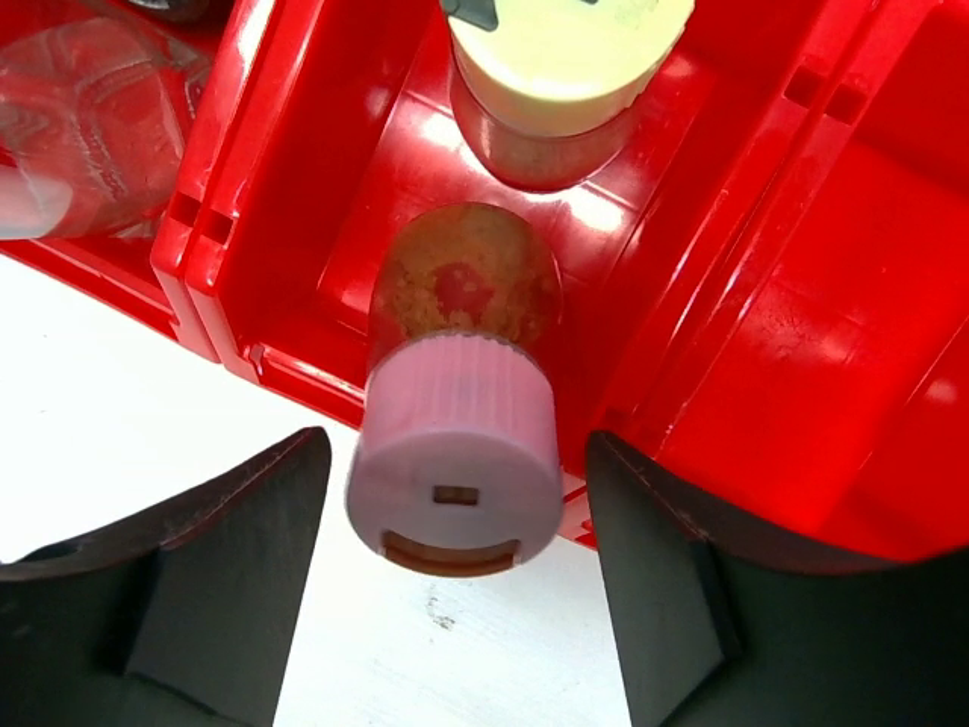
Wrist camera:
[request] The yellow-capped bottle at (x=563, y=61) sideways from the fingers: how far, in metres? No need to be exact. Use a full sentence.
[reply] The left-right offset of the yellow-capped bottle at (x=563, y=61) with respect to the end effector is 0.02 metres right.
[request] In the direction the gripper is pointing, how far off is the yellow-capped bottle at (x=563, y=61), in metres? No need to be exact. Use a full sentence.
[reply] The approach depth from the fingertips to the yellow-capped bottle at (x=563, y=61) is about 0.03 metres.
[request] How close are the fingertips to the pink-capped bottle at (x=454, y=453), distance-wise, in metres? No need to be exact. Use a full sentence.
[reply] The Euclidean distance from the gripper fingertips to the pink-capped bottle at (x=454, y=453) is 0.04 metres.
